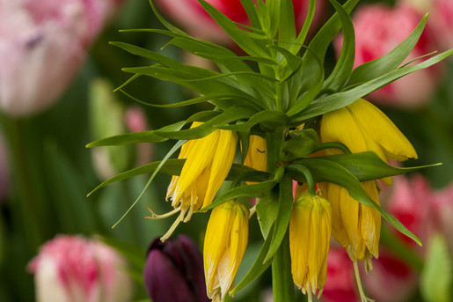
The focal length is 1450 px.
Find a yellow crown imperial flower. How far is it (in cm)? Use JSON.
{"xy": [310, 246], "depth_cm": 92.5}
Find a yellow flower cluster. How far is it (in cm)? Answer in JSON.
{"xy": [305, 205], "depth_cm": 92.2}
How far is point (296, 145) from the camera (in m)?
0.938
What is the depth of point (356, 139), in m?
0.939
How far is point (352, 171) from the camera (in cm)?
93.3
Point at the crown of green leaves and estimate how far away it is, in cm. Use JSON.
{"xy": [271, 99], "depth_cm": 95.1}
